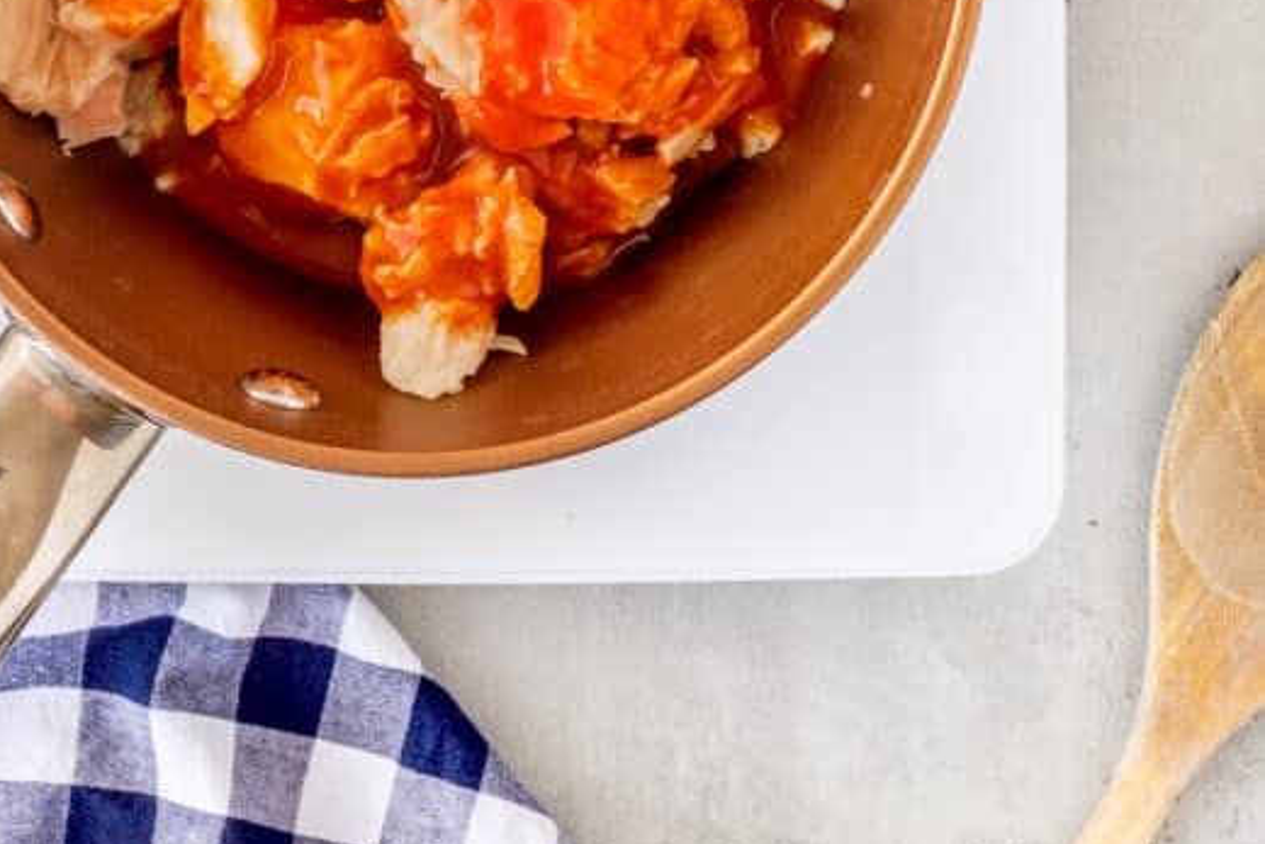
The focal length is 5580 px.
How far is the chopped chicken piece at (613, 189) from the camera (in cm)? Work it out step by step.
Endpoints: (536, 177), (676, 184)
True span ≈ 2.4 cm
Span in pixels = √((676 - 536)² + (184 - 177)²) = 140 px
Depth = focal length × true span / span in pixels = 5580 × 2.4 / 140 = 95.7 cm
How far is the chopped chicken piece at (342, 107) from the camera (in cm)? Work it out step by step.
Endpoints: (216, 133), (442, 133)
True span ≈ 3.8 cm
Span in pixels = 442 - 216 = 226 px
Depth = focal length × true span / span in pixels = 5580 × 3.8 / 226 = 93.8 cm
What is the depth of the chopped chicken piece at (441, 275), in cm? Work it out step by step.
Endpoints: (461, 159), (461, 390)
True span ≈ 3.9 cm
Span in pixels = 390 - 159 = 231 px
Depth = focal length × true span / span in pixels = 5580 × 3.9 / 231 = 94.2 cm
